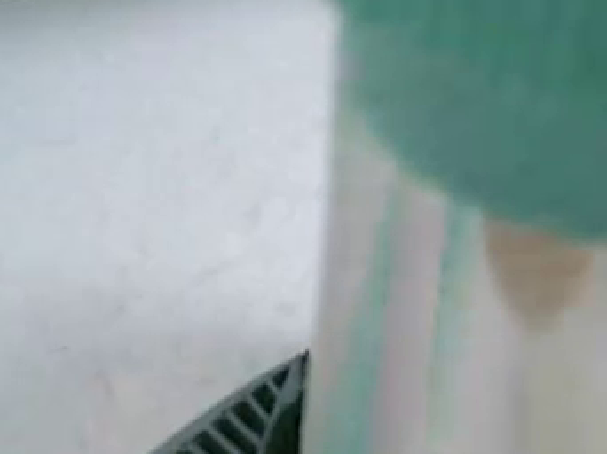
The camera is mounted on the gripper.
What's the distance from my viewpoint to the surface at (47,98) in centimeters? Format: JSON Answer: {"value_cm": 37.7}
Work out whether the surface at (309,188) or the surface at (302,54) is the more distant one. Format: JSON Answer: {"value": "surface at (302,54)"}
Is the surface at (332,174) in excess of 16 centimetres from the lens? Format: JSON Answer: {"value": true}
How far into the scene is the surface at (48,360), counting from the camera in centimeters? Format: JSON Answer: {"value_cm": 27.6}
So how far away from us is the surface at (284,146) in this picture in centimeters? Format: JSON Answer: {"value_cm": 34.2}
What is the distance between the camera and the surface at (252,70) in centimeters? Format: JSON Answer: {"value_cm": 38.1}
